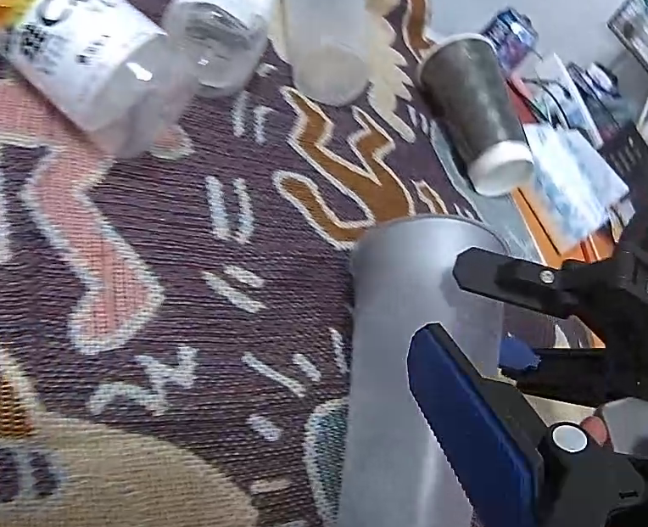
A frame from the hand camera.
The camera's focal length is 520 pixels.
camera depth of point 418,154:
0.438 m.
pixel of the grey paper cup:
475,109
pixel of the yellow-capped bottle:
63,31
